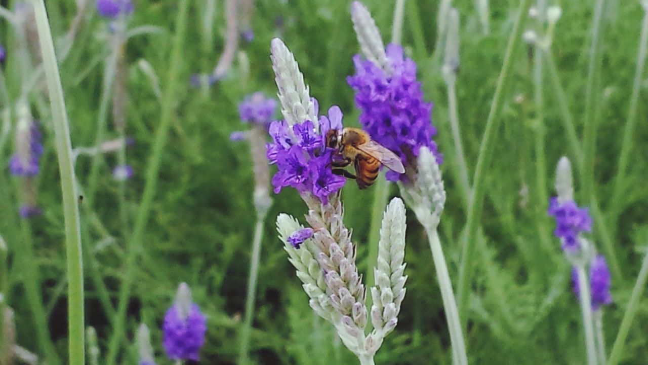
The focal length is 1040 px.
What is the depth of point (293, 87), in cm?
14.8
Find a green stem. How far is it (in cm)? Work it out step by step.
Pixel: (251, 290)
Opposite edges: (242, 363), (260, 215)
Apparent size = √((260 - 242)² + (363 - 215)²) = 149 px
Real size ≈ 3.5 cm
Distance from the camera = focal length · real size / apparent size = 1040 · 3.5 / 149 = 24.4 cm
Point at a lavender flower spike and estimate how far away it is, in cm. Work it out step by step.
Pixel: (389, 274)
Opposite edges: (374, 352), (398, 198)
Apparent size = √((398 - 374)² + (352 - 198)²) = 156 px
Real size ≈ 2.2 cm
Distance from the camera = focal length · real size / apparent size = 1040 · 2.2 / 156 = 14.7 cm
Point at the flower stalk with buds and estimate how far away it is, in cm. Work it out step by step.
Pixel: (327, 223)
Opposite edges: (273, 41), (371, 364)
Apparent size = √((371 - 273)² + (364 - 41)²) = 338 px
Real size ≈ 4.9 cm
Distance from the camera = focal length · real size / apparent size = 1040 · 4.9 / 338 = 15.1 cm
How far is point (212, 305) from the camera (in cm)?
29.6
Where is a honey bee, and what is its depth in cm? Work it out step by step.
Pixel: (360, 155)
Opposite edges: (326, 137), (402, 173)
Apparent size = √((402 - 326)² + (173 - 137)²) = 84 px
Real size ≈ 1.5 cm
Distance from the camera = focal length · real size / apparent size = 1040 · 1.5 / 84 = 18.6 cm
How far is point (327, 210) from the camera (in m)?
0.154
